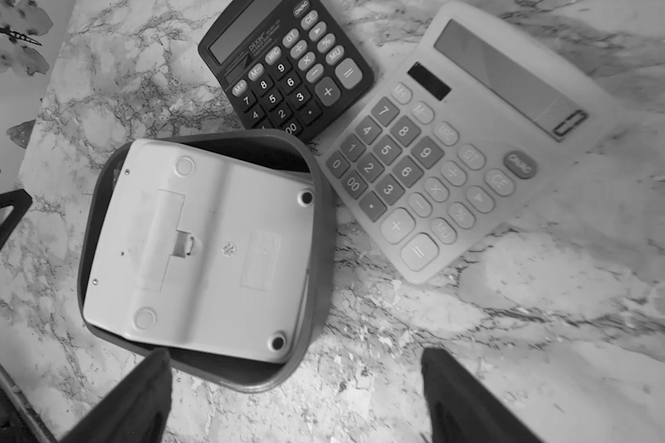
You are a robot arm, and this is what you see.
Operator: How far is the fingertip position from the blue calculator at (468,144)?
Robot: approximately 6.8 inches
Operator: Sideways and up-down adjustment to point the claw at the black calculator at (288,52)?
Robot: left 0.1 inches, up 2.7 inches
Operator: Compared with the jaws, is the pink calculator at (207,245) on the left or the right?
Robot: left
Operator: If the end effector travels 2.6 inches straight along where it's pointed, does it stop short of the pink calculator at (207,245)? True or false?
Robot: true
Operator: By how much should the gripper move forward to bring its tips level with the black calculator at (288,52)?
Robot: approximately 9.6 inches
